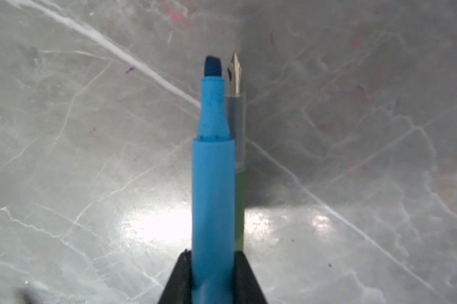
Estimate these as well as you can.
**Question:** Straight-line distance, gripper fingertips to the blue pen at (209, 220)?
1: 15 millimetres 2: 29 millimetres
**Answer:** 2: 29 millimetres

